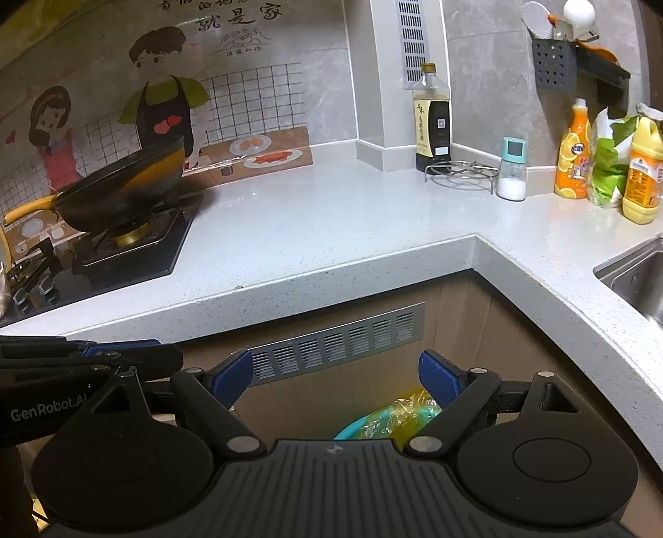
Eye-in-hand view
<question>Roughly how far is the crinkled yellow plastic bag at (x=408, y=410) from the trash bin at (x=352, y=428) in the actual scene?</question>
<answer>It's about 115 mm.</answer>
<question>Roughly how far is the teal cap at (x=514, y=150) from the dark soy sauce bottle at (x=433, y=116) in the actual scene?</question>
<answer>It's about 216 mm.</answer>
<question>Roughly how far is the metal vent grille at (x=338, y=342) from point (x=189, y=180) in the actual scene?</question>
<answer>It's about 664 mm.</answer>
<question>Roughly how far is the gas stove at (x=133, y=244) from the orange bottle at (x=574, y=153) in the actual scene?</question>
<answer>It's about 911 mm.</answer>
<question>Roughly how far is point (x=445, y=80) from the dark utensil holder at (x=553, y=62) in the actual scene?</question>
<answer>It's about 339 mm.</answer>
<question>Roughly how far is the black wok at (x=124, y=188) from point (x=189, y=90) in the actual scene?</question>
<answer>It's about 446 mm.</answer>
